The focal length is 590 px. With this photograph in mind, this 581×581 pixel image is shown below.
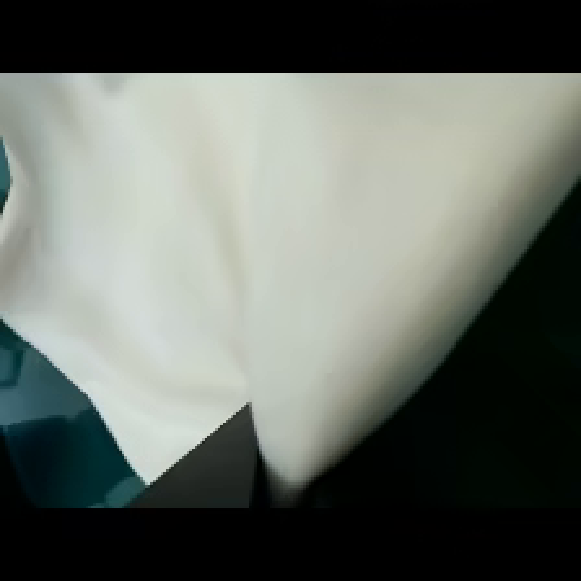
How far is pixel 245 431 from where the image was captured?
0.139 metres
